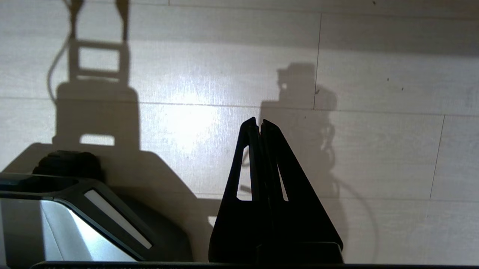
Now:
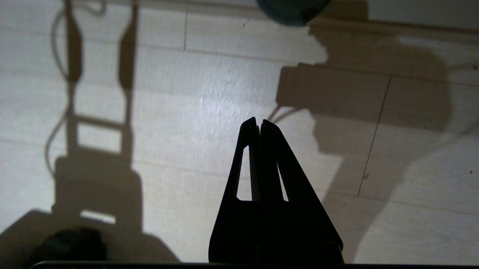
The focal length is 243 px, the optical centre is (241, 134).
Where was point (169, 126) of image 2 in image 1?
[160, 68]
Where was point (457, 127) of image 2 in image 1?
[373, 47]
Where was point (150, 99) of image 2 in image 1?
[143, 46]
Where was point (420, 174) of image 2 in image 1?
[354, 86]
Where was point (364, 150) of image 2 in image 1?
[312, 72]
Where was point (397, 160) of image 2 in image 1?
[337, 77]
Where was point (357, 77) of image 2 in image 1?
[299, 16]
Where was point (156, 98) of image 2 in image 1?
[148, 45]
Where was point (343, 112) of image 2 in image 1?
[292, 43]
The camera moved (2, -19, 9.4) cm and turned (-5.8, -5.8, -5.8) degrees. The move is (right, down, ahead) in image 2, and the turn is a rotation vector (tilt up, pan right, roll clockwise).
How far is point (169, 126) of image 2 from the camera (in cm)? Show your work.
Match in image 1: (160, 68)
Lens distortion: small
Corrected for the turn = (160, 68) rotated by (5.8, 5.8, 5.8) degrees = (193, 36)
Shift in y = 36 − 126 = -90 px
Pixels from centre = 36 − 134 = -98 px
Depth = (focal length × move down − pixels from centre × move ahead) / shift = (243 × (-19) − (-98) × 9.4) / (-90) = (-4617 − (-921.2)) / (-90) = -3695.8 / (-90) = 41.1 cm
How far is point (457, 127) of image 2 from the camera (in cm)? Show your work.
Match in image 1: (373, 47)
Lens distortion: small
Corrected for the turn = (373, 47) rotated by (5.8, 5.8, 5.8) degrees = (424, 28)
Shift in y = 28 − 127 = -99 px
Pixels from centre = 28 − 134 = -106 px
Depth = (focal length × move down − pixels from centre × move ahead) / shift = (243 × (-19) − (-106) × 9.4) / (-99) = (-4617 − (-996.4)) / (-99) = -3620.6 / (-99) = 36.6 cm
